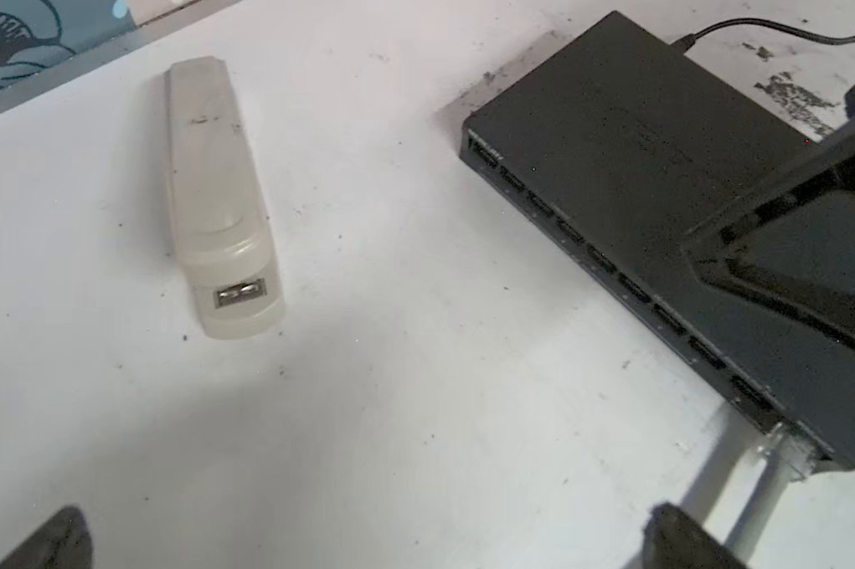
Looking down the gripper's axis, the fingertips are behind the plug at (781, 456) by 6.8 centimeters.
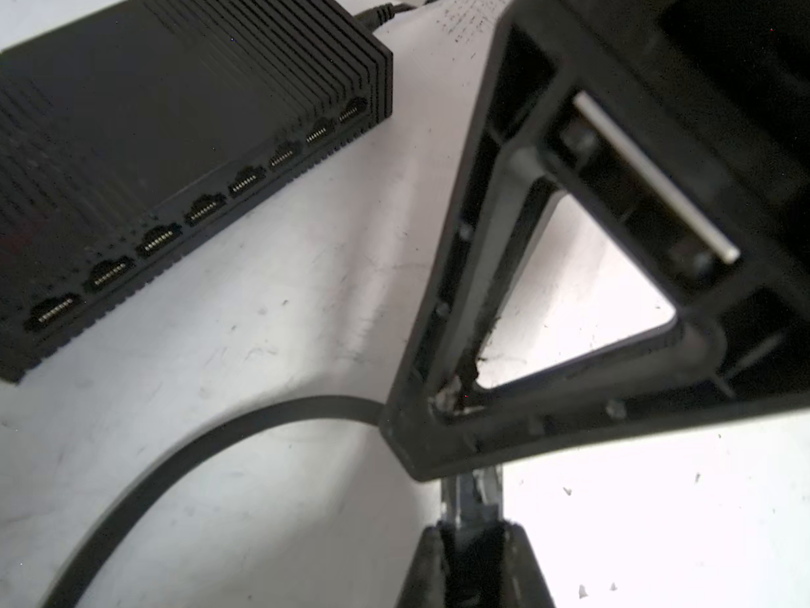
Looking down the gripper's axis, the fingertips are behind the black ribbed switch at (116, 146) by 6.4 centimeters.
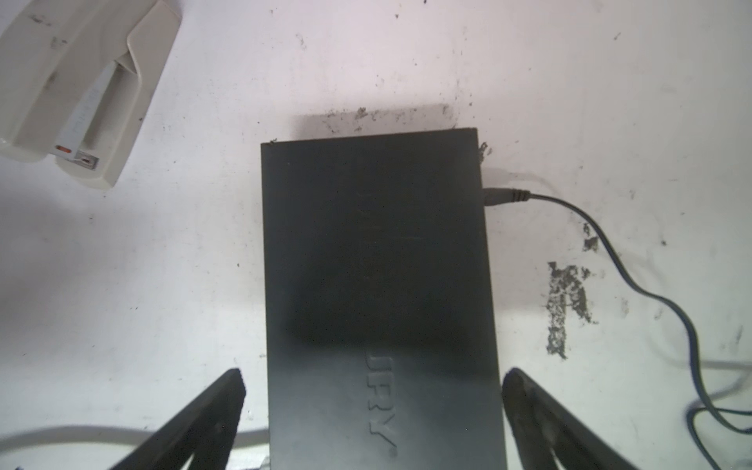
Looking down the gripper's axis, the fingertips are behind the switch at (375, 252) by 4.2 centimeters.
